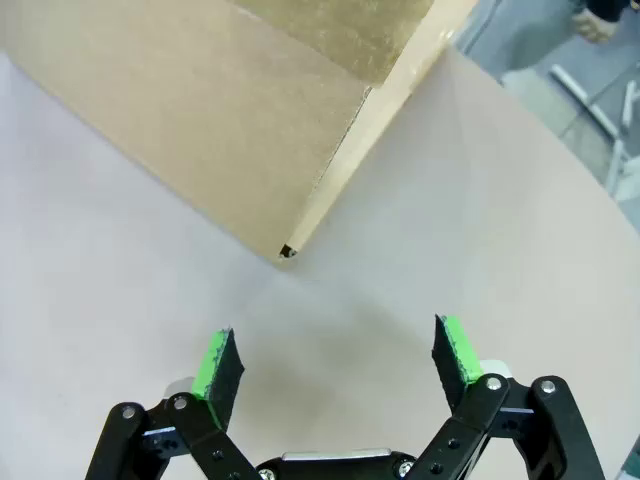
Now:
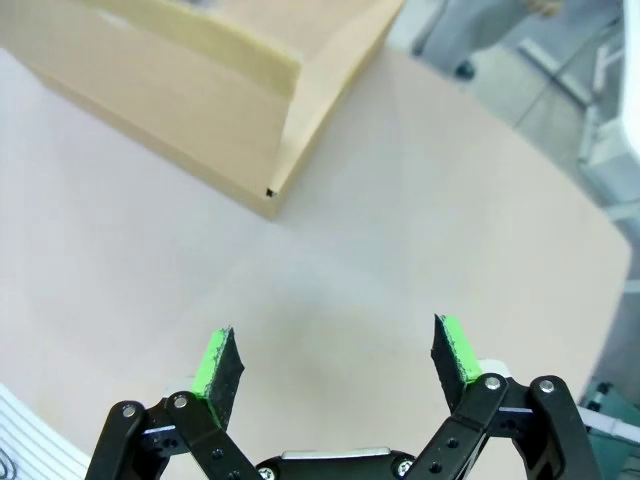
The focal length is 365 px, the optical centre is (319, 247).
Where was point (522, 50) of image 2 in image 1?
[555, 76]
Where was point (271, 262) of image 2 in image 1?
[276, 327]
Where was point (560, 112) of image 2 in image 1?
[589, 144]
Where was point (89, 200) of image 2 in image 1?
[42, 213]
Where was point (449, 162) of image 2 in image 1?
[520, 204]
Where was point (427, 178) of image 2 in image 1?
[493, 223]
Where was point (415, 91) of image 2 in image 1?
[482, 106]
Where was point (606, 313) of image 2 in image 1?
out of view
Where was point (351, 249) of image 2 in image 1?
[389, 316]
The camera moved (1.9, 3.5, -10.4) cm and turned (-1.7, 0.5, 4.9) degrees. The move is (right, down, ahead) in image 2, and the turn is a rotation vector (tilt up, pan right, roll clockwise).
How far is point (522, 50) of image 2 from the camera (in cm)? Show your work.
Same point in image 1: (555, 76)
Lens distortion: too large to triangulate
Depth by eye: about 138.0 cm
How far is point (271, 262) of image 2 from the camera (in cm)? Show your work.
Same point in image 1: (276, 327)
Lens distortion: small
With the camera's turn undone = (276, 327) rotated by (1.7, -0.5, -4.9) degrees = (280, 319)
Shift in y = 319 - 262 = 57 px
Pixels from centre = 319 - 247 = 72 px
Depth = (focal length * move down - pixels from centre * move ahead) / shift = (365 * 3.5 - 72 * (-10.4)) / 57 = (1277.5 - (-748.8)) / 57 = 2026.3 / 57 = 35.5 cm
